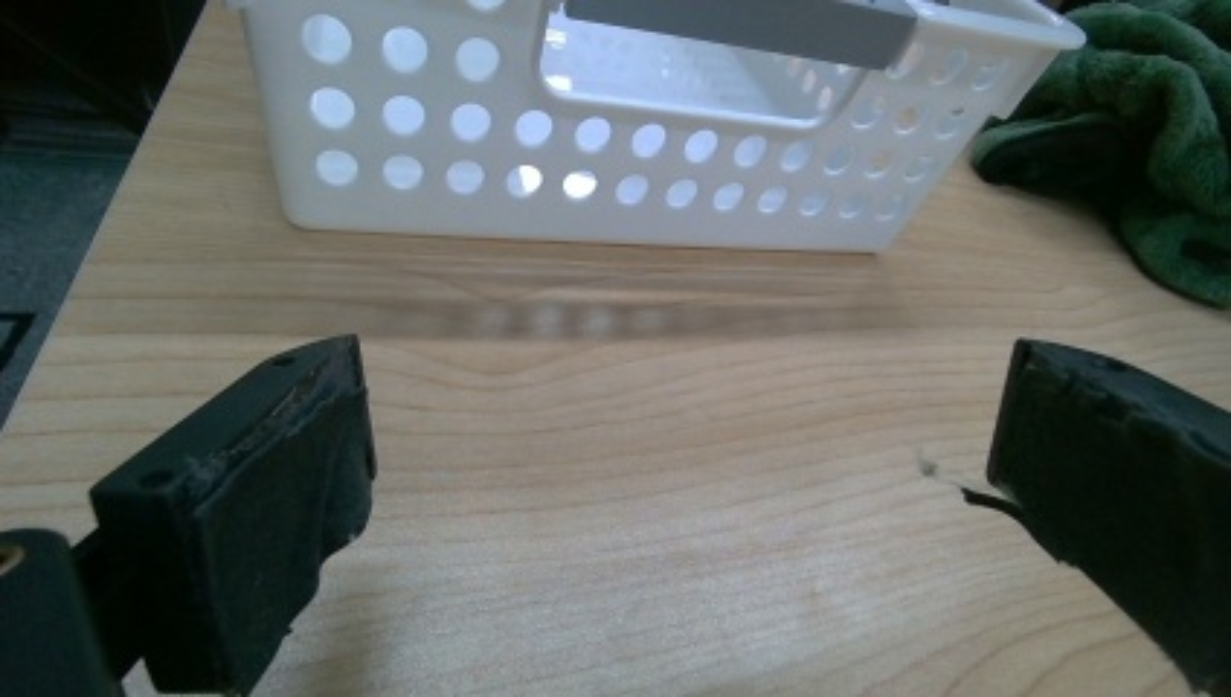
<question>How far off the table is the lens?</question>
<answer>The camera is 4.5 inches above the table.</answer>
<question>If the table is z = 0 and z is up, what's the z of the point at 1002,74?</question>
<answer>Relative to the table, the height of the point at 1002,74 is 2.8 inches.</answer>
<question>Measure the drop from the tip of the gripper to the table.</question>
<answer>The tool tip's height over the table is 1.5 inches.</answer>
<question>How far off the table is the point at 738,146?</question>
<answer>Measured up from the table, the point at 738,146 is at 1.5 inches.</answer>
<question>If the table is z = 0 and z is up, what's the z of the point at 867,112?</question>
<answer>Relative to the table, the height of the point at 867,112 is 2.1 inches.</answer>
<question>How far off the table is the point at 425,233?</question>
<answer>The point at 425,233 is 0.0 inches above the table.</answer>
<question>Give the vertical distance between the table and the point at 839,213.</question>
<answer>Relative to the table, the height of the point at 839,213 is 0.7 inches.</answer>
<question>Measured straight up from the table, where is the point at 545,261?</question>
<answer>Measured up from the table, the point at 545,261 is at 0.0 inches.</answer>
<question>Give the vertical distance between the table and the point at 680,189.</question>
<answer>Relative to the table, the height of the point at 680,189 is 0.9 inches.</answer>
